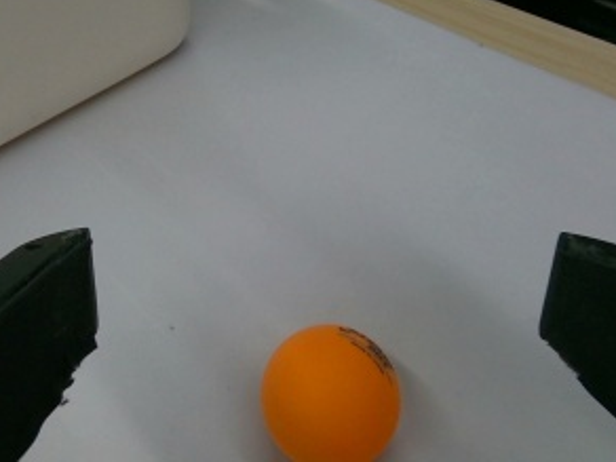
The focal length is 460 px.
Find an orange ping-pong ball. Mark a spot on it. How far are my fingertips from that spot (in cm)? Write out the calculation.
Where the fingertips would meet: at (307, 235), depth ≈ 11.2 cm
Orange ping-pong ball: at (332, 393), depth ≈ 12.0 cm
Forward = object depth − fingertip depth = 12.0 − 11.2 = 0.8 cm
Right of the fingertips ≈ 0.7 cm
Down from the fingertips ≈ 4.2 cm
Total distance = √(forward² + right² + down²) = √(0.8² + 0.7² + 4.2²) = 4.3 cm
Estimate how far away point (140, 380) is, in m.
0.157
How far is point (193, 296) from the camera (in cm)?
17.7
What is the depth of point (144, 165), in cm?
21.9
